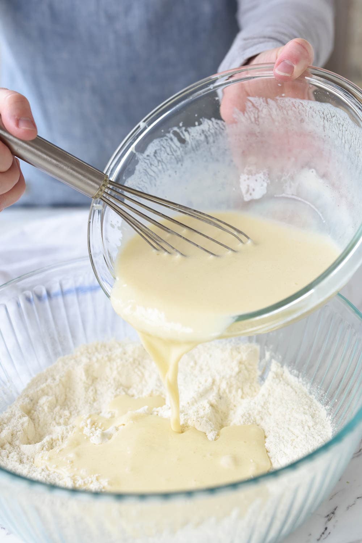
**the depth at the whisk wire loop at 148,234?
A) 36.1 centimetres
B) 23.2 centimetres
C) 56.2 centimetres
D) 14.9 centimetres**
C

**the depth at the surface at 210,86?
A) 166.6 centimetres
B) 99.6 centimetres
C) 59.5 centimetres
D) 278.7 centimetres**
C

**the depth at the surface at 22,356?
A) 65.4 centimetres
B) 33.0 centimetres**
A

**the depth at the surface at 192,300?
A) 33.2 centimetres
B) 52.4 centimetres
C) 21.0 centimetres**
B

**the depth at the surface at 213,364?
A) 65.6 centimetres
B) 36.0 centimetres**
A

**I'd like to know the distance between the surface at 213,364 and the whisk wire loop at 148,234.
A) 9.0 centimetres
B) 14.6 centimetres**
B

